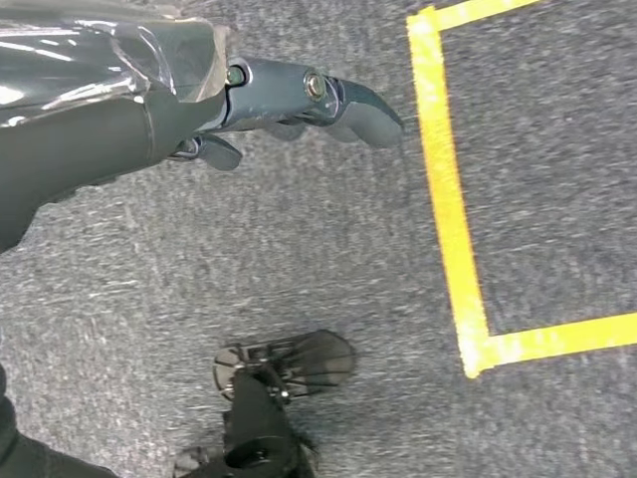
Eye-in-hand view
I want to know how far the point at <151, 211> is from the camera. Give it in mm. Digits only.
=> 510
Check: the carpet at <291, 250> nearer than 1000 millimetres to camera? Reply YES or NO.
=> YES
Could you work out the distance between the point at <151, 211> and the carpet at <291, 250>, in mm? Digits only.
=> 177
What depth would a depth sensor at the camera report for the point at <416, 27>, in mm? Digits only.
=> 448
